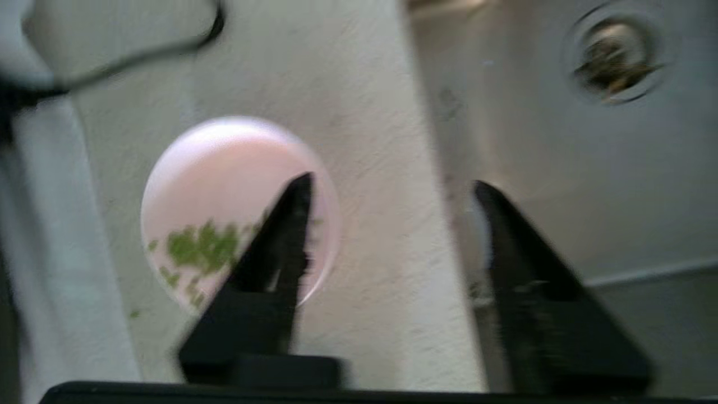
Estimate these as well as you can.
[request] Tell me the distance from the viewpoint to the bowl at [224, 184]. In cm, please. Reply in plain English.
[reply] The bowl at [224, 184] lies at roughly 25.2 centimetres from the camera.
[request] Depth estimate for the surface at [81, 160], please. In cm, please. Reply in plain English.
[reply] Looking through the camera, the surface at [81, 160] is about 27.9 centimetres away.
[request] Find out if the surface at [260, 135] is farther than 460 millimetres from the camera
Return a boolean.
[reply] false
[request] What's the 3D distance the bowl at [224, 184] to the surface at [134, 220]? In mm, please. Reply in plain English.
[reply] The straight-line distance between the bowl at [224, 184] and the surface at [134, 220] is 89 millimetres.
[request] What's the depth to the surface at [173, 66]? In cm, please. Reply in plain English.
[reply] The surface at [173, 66] has a depth from the camera of 26.8 centimetres.
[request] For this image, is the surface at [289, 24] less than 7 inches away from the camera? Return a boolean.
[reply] false
